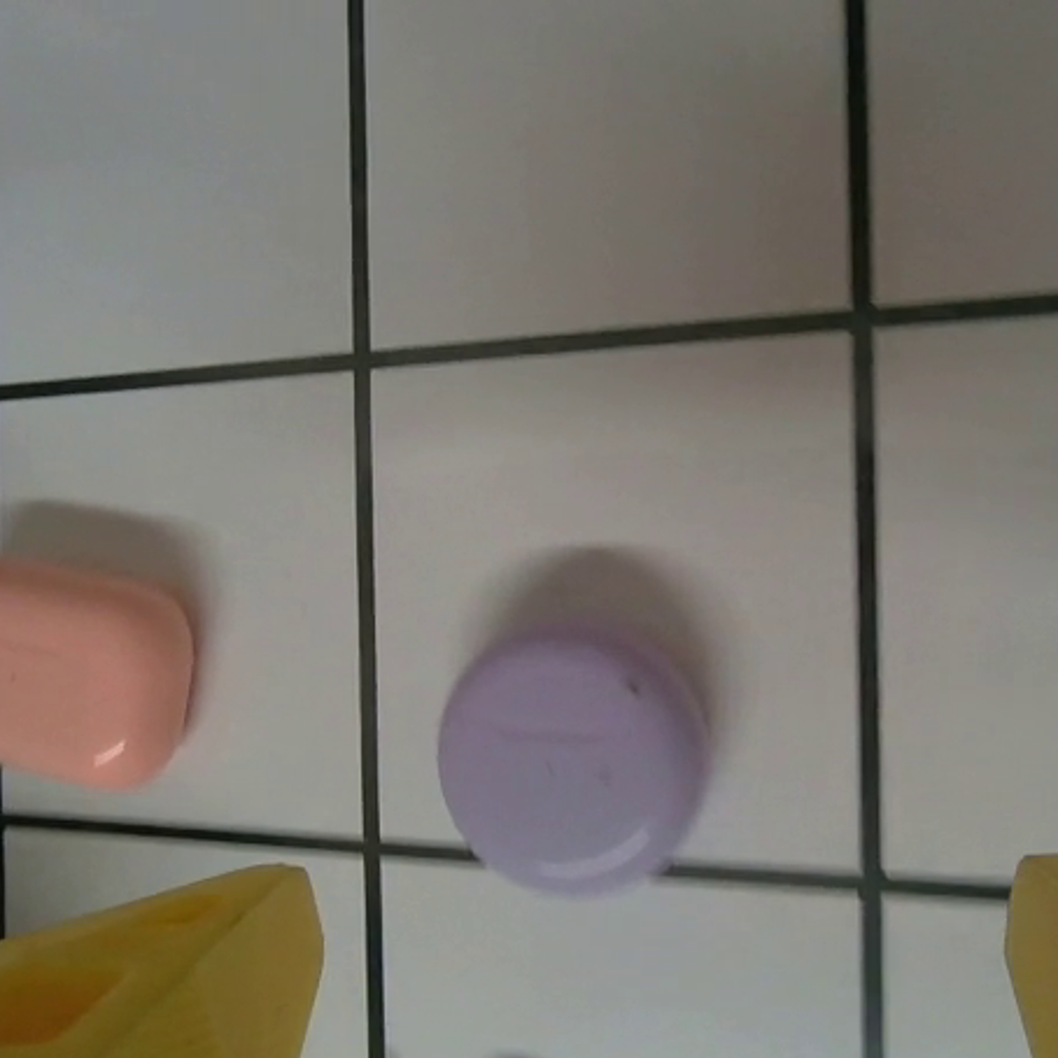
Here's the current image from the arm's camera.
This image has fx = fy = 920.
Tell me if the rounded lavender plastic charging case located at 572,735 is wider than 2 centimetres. Yes.
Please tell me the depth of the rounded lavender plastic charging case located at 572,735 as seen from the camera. ~15.6 centimetres.
